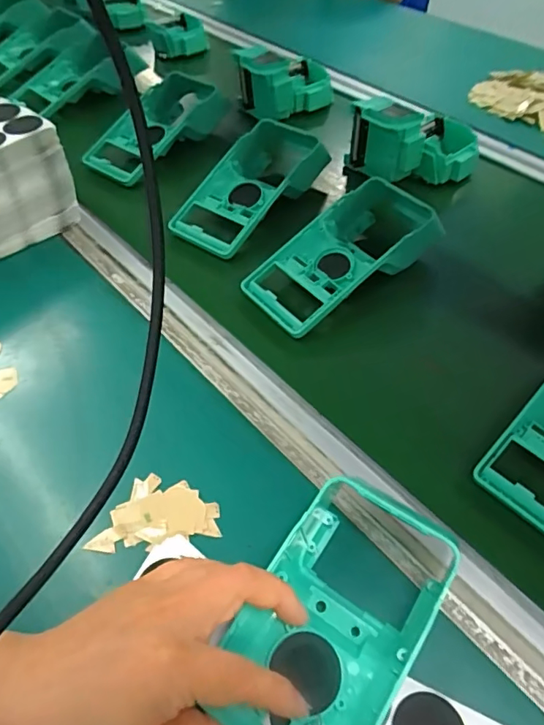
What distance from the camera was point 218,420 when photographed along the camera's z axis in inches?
15.33

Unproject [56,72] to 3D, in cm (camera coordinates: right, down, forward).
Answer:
(-30.8, -41.4, 73.3)

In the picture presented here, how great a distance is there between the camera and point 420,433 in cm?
43.3

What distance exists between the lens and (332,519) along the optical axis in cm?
31.6

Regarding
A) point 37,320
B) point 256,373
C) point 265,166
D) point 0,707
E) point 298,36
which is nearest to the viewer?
point 0,707

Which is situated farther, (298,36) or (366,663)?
(298,36)

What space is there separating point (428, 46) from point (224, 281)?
27.12 inches

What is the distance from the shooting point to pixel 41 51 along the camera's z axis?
764 millimetres

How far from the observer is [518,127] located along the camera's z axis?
2.093 ft

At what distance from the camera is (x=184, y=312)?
0.450m

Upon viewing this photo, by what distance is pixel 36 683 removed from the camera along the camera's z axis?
21.2cm

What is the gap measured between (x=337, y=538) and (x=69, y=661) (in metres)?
0.165

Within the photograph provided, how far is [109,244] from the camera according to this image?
51.9 centimetres

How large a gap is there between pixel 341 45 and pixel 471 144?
54.8cm

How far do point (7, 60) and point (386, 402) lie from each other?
78.0 cm

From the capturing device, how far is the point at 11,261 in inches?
19.70

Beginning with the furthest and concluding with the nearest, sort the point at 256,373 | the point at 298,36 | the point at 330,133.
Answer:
the point at 298,36 > the point at 330,133 > the point at 256,373

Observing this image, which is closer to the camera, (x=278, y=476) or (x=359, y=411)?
(x=278, y=476)

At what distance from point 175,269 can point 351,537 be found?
317mm

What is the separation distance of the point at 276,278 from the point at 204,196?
13.5 centimetres

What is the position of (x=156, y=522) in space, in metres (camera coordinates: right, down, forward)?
(-0.074, 0.103, 0.331)

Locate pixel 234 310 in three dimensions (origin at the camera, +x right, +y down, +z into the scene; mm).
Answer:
(-35, -48, 470)

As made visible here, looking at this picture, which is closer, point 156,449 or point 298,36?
point 156,449
